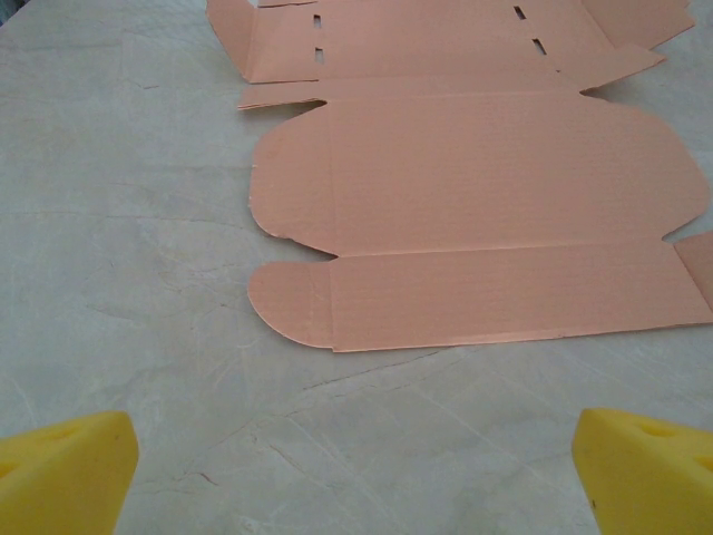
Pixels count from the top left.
At what distance from the camera does the spot at pixel (660, 259) appear (inches)?
7.3 inches

what is distance between the spot at pixel (231, 215) and the spot at pixel (194, 450)
I need it in inches.
4.0 inches

Need the farther of the spot at pixel (165, 52) and the spot at pixel (513, 133) from the camera.
The spot at pixel (165, 52)

